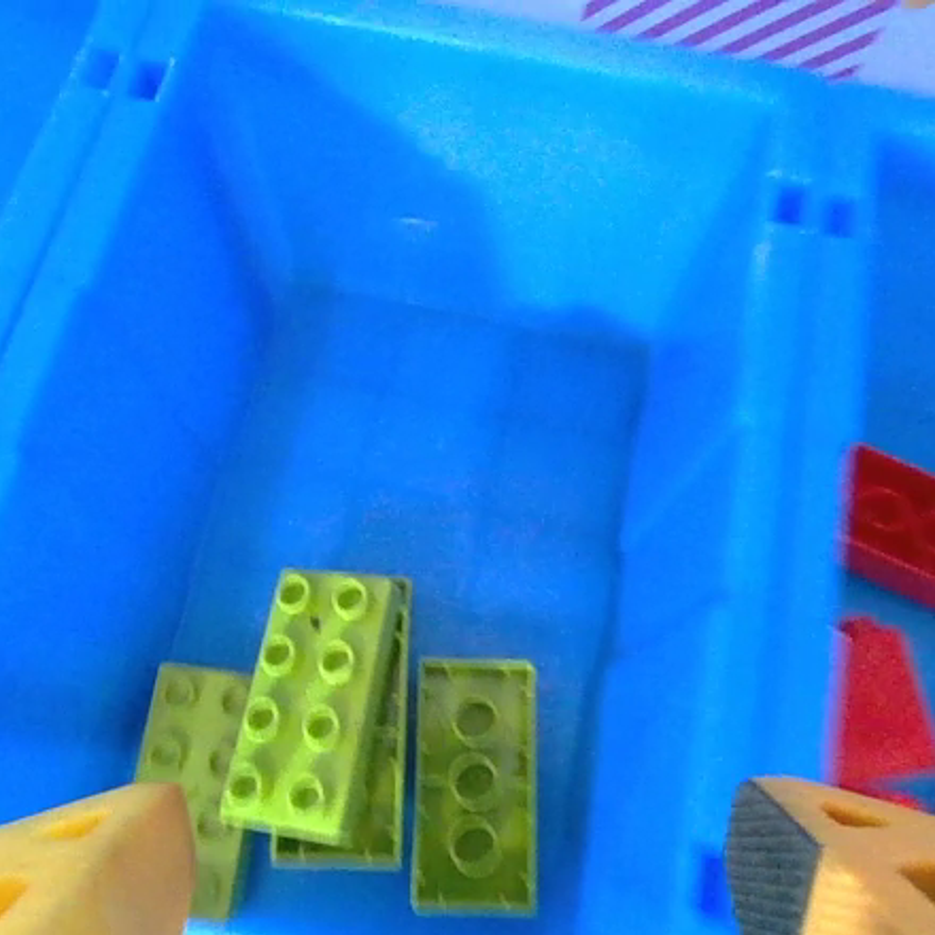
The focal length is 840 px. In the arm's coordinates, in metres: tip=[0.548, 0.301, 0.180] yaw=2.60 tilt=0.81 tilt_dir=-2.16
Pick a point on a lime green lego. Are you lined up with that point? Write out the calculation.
Lime green lego: pixel (474, 702)
Where the gripper would land, going straight down: (435, 822)
Error right in the picture ≈ 0.011 m
Error up in the picture ≈ 0.031 m
Picture right, in the arm's axes = (cos(yaw), sin(yaw)) = (cos(2.60), sin(2.60)) = (-0.857, 0.516)
Picture up, in the arm's axes = (-sin(yaw), cos(yaw)) = (-0.516, -0.857)
Move = error right × picture right + error up × picture up = 0.011 × (-0.857, 0.516) + 0.031 × (-0.516, -0.857) = (-0.025, -0.021) m
New position = tip + move = (0.548, 0.301) + (-0.025, -0.021) = (0.523, 0.280) m
Length of the move = √((-0.025)² + (-0.021)²) = 0.033 m
Lined up (within 0.02 m)? 0.033 ≥ 0.02, so no
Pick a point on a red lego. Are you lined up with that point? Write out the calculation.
Red lego: pixel (929, 540)
Where the gripper would land, going straight down: (435, 822)
Error right in the picture ≈ 0.146 m
Error up in the picture ≈ 0.076 m
Picture right, in the arm's axes = (cos(yaw), sin(yaw)) = (cos(2.60), sin(2.60)) = (-0.857, 0.516)
Picture up, in the arm's axes = (-sin(yaw), cos(yaw)) = (-0.516, -0.857)
Move = error right × picture right + error up × picture up = 0.146 × (-0.857, 0.516) + 0.076 × (-0.516, -0.857) = (-0.164, 0.010) m
New position = tip + move = (0.548, 0.301) + (-0.164, 0.010) = (0.384, 0.311) m
Length of the move = √((-0.164)² + 0.010²) = 0.164 m
Lined up (within 0.02 m)? 0.164 ≥ 0.02, so no
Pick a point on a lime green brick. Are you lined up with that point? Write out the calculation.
Lime green brick: pixel (196, 710)
Where the gripper would land, going straight down: (435, 822)
Error right in the picture ≈ -0.066 m
Error up in the picture ≈ 0.029 m
Picture right, in the arm's axes = (cos(yaw), sin(yaw)) = (cos(2.60), sin(2.60)) = (-0.857, 0.516)
Picture up, in the arm's axes = (-sin(yaw), cos(yaw)) = (-0.516, -0.857)
Move = error right × picture right + error up × picture up = -0.066 × (-0.857, 0.516) + 0.029 × (-0.516, -0.857) = (0.042, -0.059) m
New position = tip + move = (0.548, 0.301) + (0.042, -0.059) = (0.590, 0.242) m
Length of the move = √(0.042² + (-0.059)²) = 0.072 m
Lined up (within 0.02 m)? 0.072 ≥ 0.02, so no
